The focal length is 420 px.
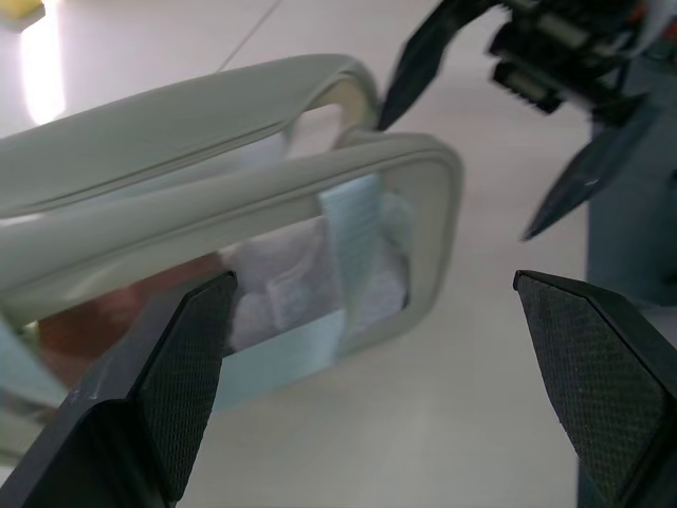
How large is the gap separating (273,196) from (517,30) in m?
0.141

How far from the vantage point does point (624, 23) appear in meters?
0.165

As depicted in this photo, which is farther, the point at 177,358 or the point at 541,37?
the point at 541,37

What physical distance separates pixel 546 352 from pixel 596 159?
127 millimetres

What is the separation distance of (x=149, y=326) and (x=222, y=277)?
2.6cm

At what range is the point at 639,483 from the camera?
0.061 m

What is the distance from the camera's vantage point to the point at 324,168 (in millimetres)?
147

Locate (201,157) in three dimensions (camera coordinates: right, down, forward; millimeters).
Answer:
(-55, -40, 167)

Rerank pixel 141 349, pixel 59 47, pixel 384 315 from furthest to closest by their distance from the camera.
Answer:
pixel 59 47 → pixel 384 315 → pixel 141 349

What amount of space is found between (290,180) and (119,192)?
72mm

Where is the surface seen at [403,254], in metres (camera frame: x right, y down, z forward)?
(0.034, -0.001, 0.221)

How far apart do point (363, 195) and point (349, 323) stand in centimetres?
8.1

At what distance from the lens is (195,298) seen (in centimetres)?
7.7

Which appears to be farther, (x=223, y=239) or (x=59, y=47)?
(x=59, y=47)

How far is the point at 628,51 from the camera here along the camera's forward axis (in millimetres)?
171

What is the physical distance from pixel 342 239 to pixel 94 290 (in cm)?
8.8

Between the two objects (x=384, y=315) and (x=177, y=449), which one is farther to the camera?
(x=384, y=315)

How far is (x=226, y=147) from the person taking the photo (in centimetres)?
17.0

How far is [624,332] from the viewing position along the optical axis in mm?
66

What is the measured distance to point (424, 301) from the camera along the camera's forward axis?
25.6 centimetres

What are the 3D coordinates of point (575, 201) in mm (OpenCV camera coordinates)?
(105, -24, 184)

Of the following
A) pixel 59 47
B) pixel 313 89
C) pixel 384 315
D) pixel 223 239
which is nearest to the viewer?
pixel 223 239

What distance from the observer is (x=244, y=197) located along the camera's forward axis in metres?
0.137
